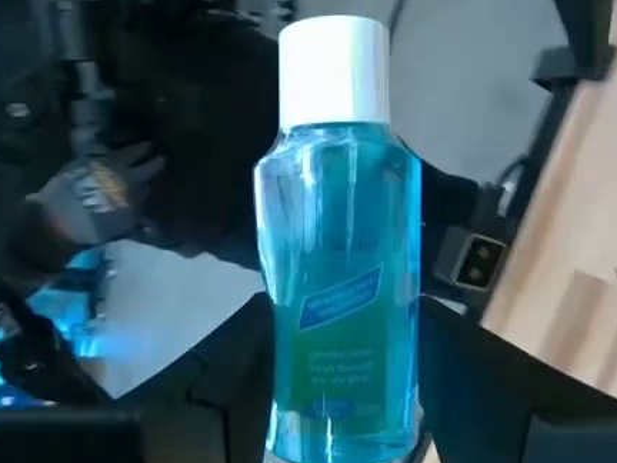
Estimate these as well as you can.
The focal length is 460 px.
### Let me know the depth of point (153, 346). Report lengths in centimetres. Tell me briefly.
The distance between the lens and point (153, 346) is 380.8 cm.

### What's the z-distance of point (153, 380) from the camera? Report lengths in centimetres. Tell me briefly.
Point (153, 380) appears at a camera distance of 6.5 cm.

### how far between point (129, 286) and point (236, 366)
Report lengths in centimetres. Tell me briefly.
The 3D distance between point (129, 286) and point (236, 366) comes to 506.5 cm.

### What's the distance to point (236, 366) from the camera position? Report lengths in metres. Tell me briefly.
The distance between the lens and point (236, 366) is 0.070 m.

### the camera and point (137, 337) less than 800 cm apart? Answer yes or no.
Yes.

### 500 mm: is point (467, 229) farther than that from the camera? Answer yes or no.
No.

